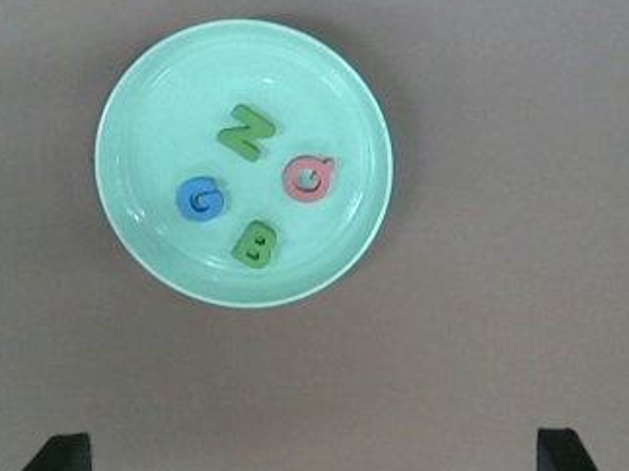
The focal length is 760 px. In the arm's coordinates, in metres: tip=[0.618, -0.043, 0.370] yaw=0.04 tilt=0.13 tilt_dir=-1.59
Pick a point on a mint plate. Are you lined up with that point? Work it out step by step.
Mint plate: at (147, 119)
Spot straight below the gripper: (346, 129)
Error right in the image ~ -0.136 m
Error up in the image ~ 0.009 m
Image right, in the arm's axes = (cos(yaw), sin(yaw)) = (cos(0.04), sin(0.04)) = (0.999, 0.040)
Image up, in the arm's axes = (-sin(yaw), cos(yaw)) = (-0.040, 0.999)
Move = error right * image right + error up * image up = -0.136 * (0.999, 0.040) + 0.009 * (-0.040, 0.999) = (-0.136, 0.004) m
New position = tip + move = (0.618, -0.043) + (-0.136, 0.004) = (0.482, -0.039) m
Length of the move = sqrt((-0.136)**2 + 0.004**2) = 0.136 m
Lined up (within 0.02 m)? 0.136 >= 0.02, so no
